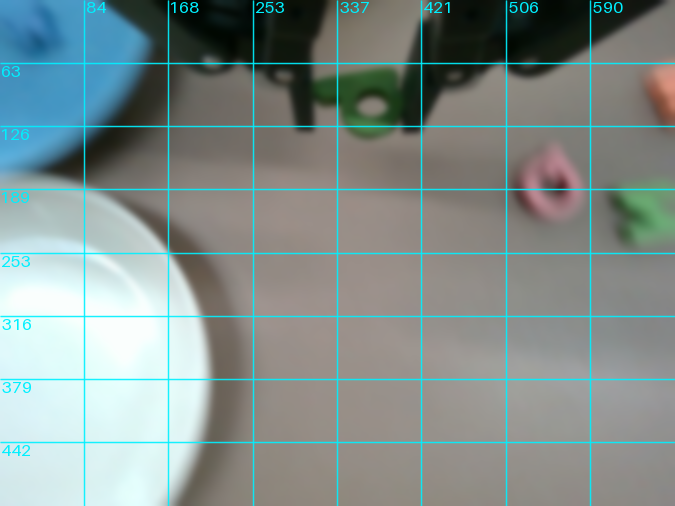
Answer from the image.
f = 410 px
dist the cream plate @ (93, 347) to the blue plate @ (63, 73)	16cm
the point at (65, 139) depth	22cm
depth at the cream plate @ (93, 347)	21cm
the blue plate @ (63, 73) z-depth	24cm
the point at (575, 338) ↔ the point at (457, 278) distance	7cm
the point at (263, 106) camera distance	24cm
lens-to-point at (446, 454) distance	21cm
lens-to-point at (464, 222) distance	23cm
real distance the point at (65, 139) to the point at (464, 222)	23cm
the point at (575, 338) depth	22cm
